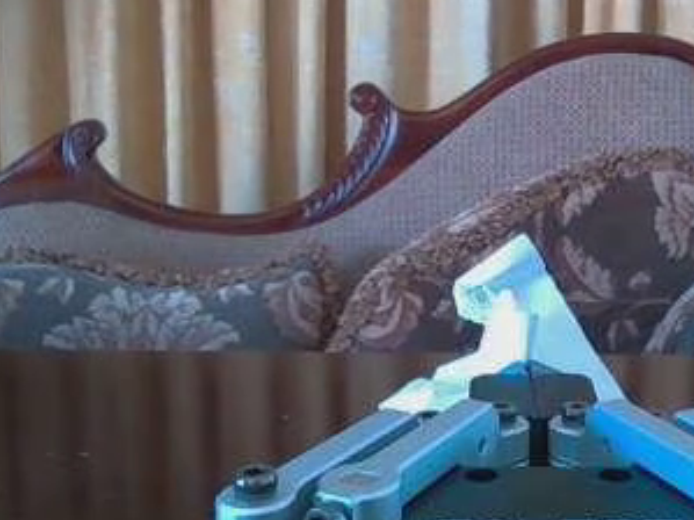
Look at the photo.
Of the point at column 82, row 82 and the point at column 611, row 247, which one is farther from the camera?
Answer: The point at column 82, row 82.
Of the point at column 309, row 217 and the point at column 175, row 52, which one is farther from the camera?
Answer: The point at column 175, row 52.
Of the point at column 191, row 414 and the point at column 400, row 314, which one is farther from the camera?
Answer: The point at column 400, row 314.
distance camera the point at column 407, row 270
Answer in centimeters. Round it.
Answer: 157 cm or so.
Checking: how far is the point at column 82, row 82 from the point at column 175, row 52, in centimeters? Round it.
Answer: My estimate is 26 cm.
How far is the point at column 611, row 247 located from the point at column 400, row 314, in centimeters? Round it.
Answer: Looks like 37 cm.
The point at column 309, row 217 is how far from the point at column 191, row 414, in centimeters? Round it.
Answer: Best guess: 130 cm.
